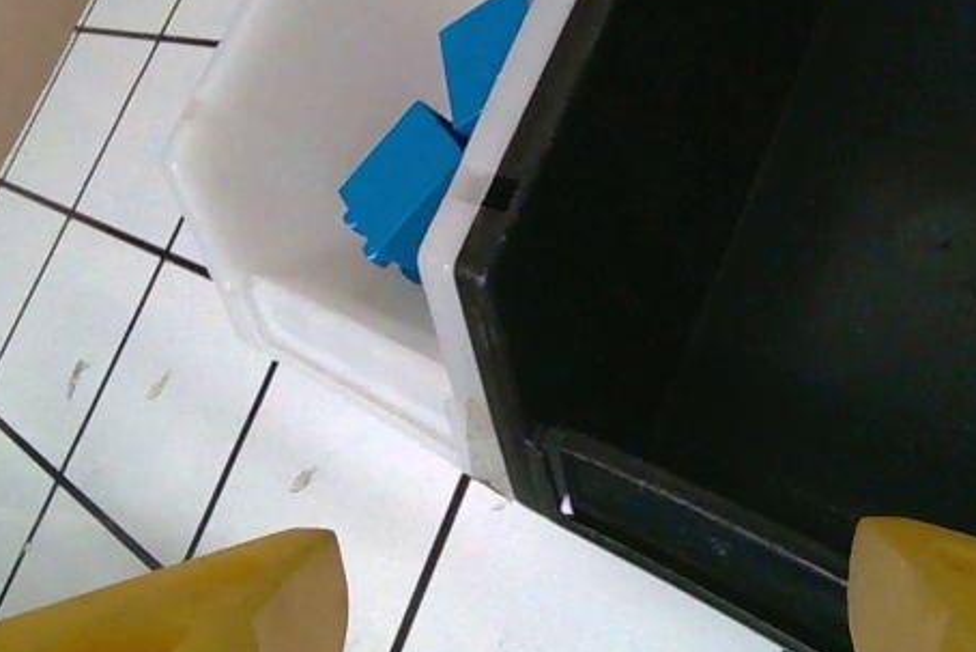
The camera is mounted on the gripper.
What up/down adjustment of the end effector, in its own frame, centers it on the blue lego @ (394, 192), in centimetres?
The up/down move of the end effector in its own frame that lines it up with the blue lego @ (394, 192) is 2.0 cm down.
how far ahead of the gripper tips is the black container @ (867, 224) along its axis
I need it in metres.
0.112 m along the approach axis.
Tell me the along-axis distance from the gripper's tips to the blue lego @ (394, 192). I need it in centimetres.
Looks like 15.9 cm.
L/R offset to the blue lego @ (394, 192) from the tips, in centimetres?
5.4 cm left to line up with the blue lego @ (394, 192).
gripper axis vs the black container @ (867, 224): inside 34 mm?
Nope.
